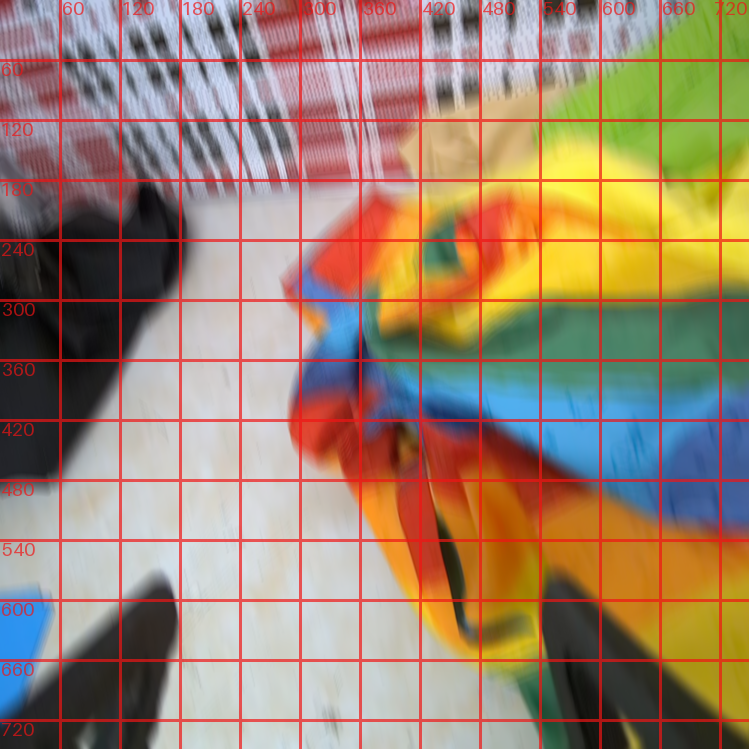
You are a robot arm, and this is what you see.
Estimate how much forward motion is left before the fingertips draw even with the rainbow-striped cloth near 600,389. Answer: 94 mm
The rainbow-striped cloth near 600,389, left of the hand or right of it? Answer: right
